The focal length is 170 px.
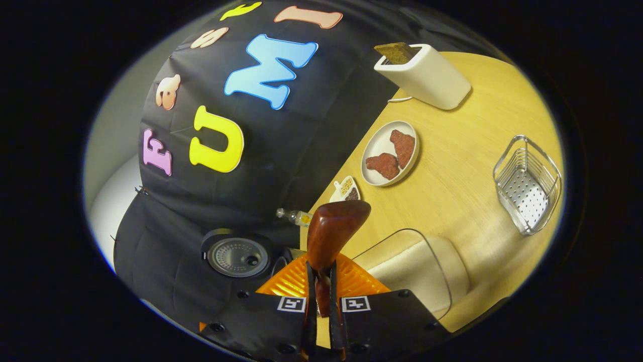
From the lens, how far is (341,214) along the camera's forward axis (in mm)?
79

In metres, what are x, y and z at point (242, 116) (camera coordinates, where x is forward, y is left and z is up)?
(0.573, 0.351, 0.331)

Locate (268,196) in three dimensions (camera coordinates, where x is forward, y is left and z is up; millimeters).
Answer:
(813, 293, -72)

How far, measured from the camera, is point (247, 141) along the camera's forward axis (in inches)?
25.24

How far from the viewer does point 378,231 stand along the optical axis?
1.212ft

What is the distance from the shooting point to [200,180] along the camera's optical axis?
723 mm

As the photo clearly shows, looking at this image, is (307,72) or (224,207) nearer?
(307,72)

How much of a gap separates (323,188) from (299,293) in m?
0.747

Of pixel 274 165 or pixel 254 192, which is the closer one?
pixel 274 165

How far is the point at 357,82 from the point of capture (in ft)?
1.666

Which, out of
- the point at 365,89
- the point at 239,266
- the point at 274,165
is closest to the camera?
the point at 239,266

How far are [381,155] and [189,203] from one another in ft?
3.739

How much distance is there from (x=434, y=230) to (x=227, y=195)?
92.8 cm

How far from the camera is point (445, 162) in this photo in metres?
0.250

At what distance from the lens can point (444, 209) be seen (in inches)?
8.84

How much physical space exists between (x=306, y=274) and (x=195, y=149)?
892 millimetres

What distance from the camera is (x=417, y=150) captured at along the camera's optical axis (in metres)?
0.315

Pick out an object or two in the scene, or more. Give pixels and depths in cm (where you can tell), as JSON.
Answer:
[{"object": "wooden table", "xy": [467, 151]}, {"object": "little bottle", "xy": [296, 217], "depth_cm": 61.5}, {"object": "wire chopstick holder", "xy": [527, 183]}, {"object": "dark wooden spoon", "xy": [334, 232], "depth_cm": 8.1}, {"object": "white toaster", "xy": [427, 75]}]
